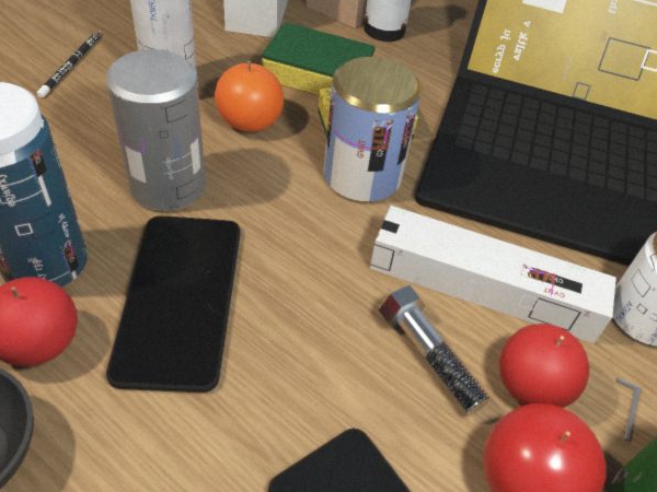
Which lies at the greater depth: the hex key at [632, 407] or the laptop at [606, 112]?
the laptop
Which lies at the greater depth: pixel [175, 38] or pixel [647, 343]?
pixel [175, 38]
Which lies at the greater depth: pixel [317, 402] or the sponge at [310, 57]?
the sponge at [310, 57]
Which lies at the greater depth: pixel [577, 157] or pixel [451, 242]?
pixel [577, 157]
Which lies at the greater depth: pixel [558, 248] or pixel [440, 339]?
pixel [558, 248]
